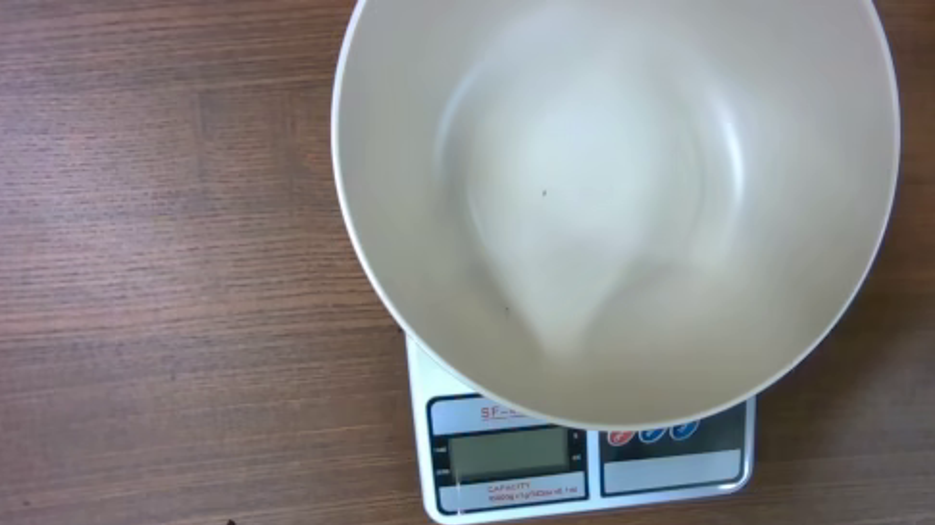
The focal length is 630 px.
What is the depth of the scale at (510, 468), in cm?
29.0
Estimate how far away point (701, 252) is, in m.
0.251
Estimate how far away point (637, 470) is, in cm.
28.3
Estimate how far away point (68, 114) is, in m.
0.253
